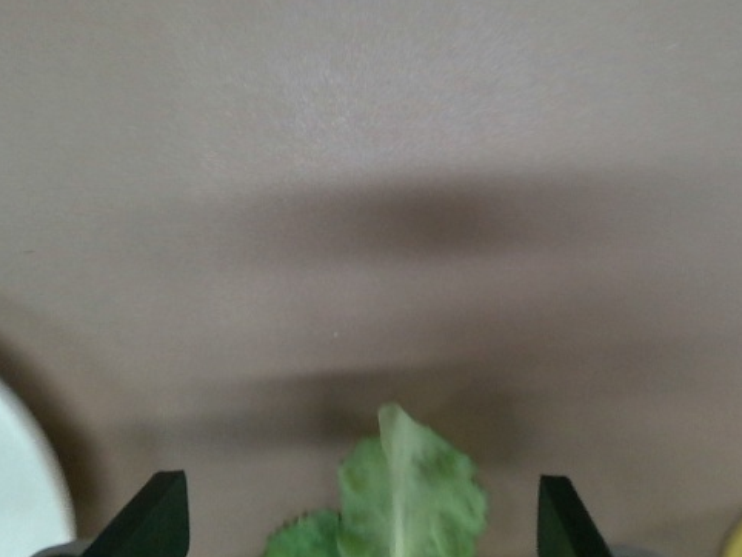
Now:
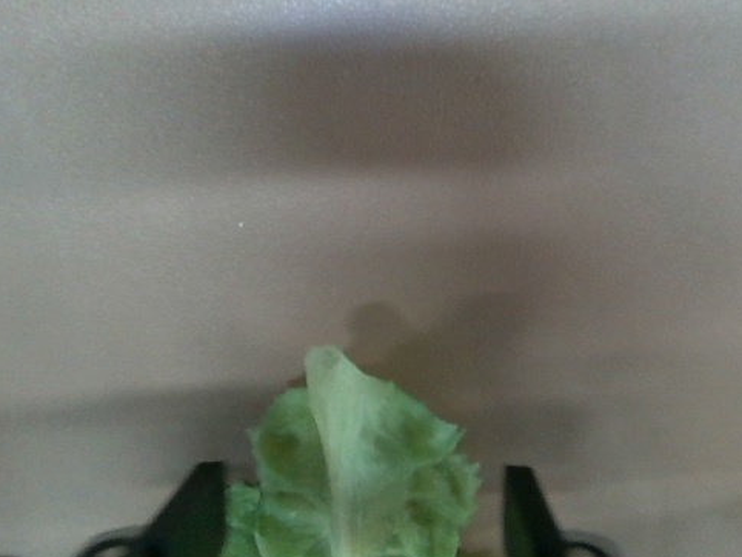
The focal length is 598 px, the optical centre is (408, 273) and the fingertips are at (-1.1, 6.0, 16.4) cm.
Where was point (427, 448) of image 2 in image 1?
[452, 470]
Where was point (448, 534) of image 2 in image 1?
[467, 540]
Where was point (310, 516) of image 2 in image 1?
[375, 527]
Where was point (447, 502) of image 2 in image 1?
[465, 515]
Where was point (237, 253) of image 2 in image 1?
[330, 333]
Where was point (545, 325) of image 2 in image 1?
[531, 383]
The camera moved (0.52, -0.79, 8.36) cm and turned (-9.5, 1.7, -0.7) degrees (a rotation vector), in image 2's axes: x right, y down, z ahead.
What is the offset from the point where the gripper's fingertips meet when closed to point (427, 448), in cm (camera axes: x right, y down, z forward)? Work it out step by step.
Same point in image 1: (452, 470)
Lens distortion: small
Corrected for the turn = (452, 470) rotated by (9.5, -1.7, 0.7) degrees = (431, 365)
Shift in y = 365 − 448 = -83 px
Pixels from centre = 365 − 273 = 92 px
Depth = (focal length × move down − pixels from centre × move ahead) / shift = (598 × (-0.79) − 92 × 8.36) / (-83) = (-472.42 − 769.12) / (-83) = -1241.54 / (-83) = 15.0 cm
Right of the camera = (x − centre x) × depth / focal length = (427 − 408) × 15.0 / 598 = 0.5 cm
Down from the camera = (y − centre y) × depth / focal length = (448 − 273) × 15.0 / 598 = 4.4 cm
Offset = (right, down, depth) − fingertips = (0.5, 4.4, 15.0) − (-1.1, 6.0, 16.4) = (1.6, -1.6, -1.4) cm
Between the fingers? maybe
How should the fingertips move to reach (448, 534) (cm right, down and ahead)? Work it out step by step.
Same point in image 1: (467, 540)
Lens distortion: small
Corrected for the turn = (467, 540) rotated by (9.5, -1.7, 0.7) degrees = (444, 428)
Shift in y = 428 − 534 = -106 px
Pixels from centre = 428 − 273 = 155 px
Depth = (focal length × move down − pixels from centre × move ahead) / shift = (598 × (-0.79) − 155 × 8.36) / (-106) = (-472.42 − 1295.8) / (-106) = -1768.22 / (-106) = 16.7 cm
Right of the camera = (x − centre x) × depth / focal length = (448 − 408) × 16.7 / 598 = 1.1 cm
Down from the camera = (y − centre y) × depth / focal length = (534 − 273) × 16.7 / 598 = 7.3 cm
Offset = (right, down, depth) − fingertips = (1.1, 7.3, 16.7) − (-1.1, 6.0, 16.4) = (2.2, 1.3, 0.3) cm
Between the fingers? maybe
